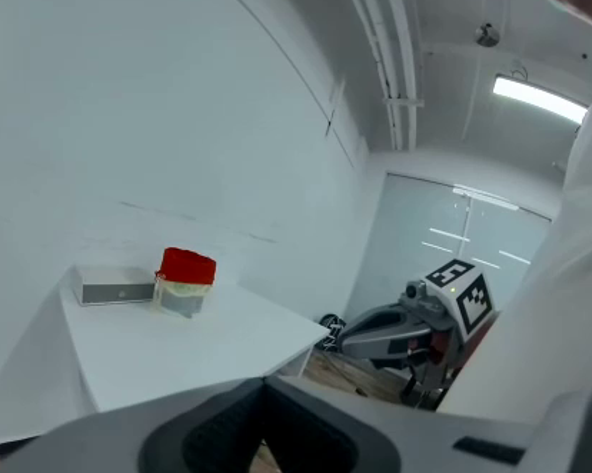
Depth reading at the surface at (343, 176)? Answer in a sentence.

The surface at (343, 176) lies at roughly 2.3 meters from the camera.

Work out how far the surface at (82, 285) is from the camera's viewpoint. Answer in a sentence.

Relative to the camera, the surface at (82, 285) sits at a depth of 0.4 meters.

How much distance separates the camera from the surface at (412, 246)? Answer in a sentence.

The surface at (412, 246) sits 2.5 meters from the camera.

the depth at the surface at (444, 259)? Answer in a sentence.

Looking through the camera, the surface at (444, 259) is about 2.4 meters away.

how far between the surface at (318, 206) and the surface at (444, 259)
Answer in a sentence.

The surface at (444, 259) lies at a distance from the surface at (318, 206) of about 1.7 meters.

